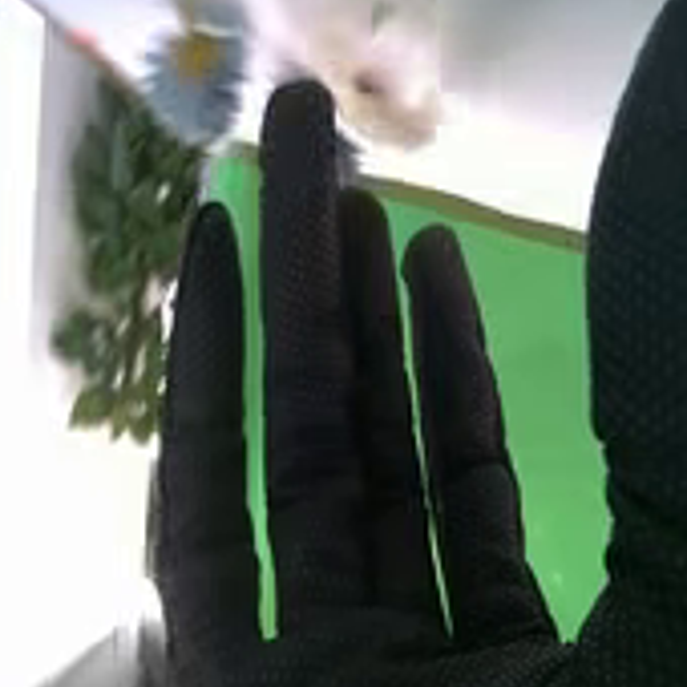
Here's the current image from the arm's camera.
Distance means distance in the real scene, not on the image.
Find the distance between pixel (6, 377) and pixel (30, 531). 0.52 metres
How much distance separates the camera from pixel (6, 333)? 2.49 metres
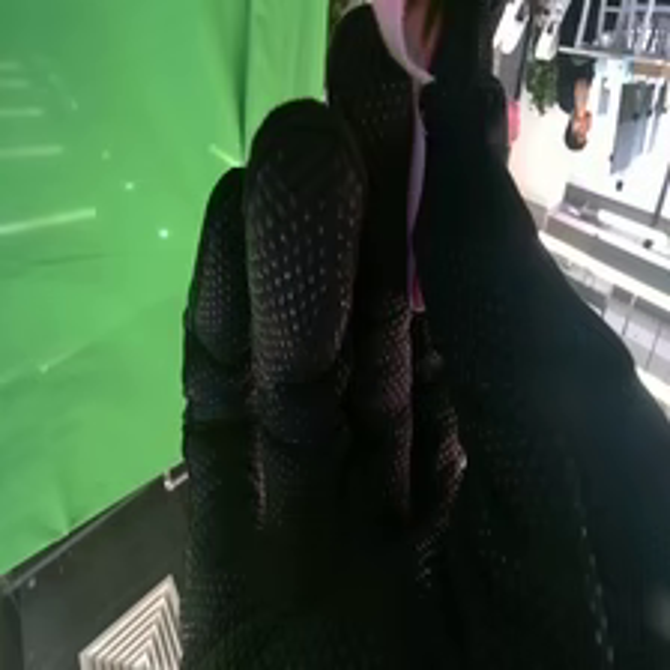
Find the distance between pixel (142, 306) and pixel (166, 372). 0.18 metres
How much distance separates the camera from pixel (201, 127)? 1.07 metres
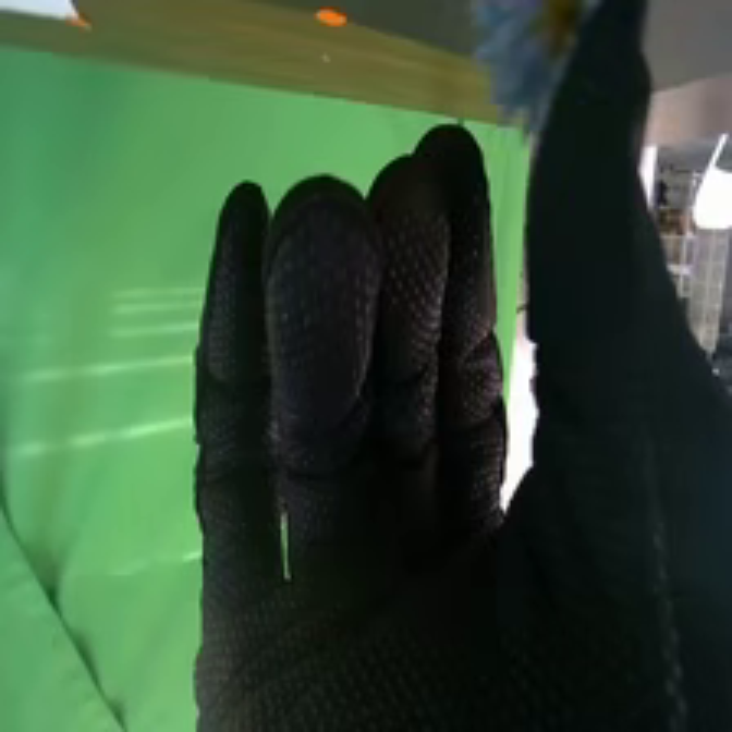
Find the distance between pixel (1, 308) and the green cloth at (99, 214). 0.24 metres
How much distance separates the camera from the green cloth at (99, 214)? 0.94 metres
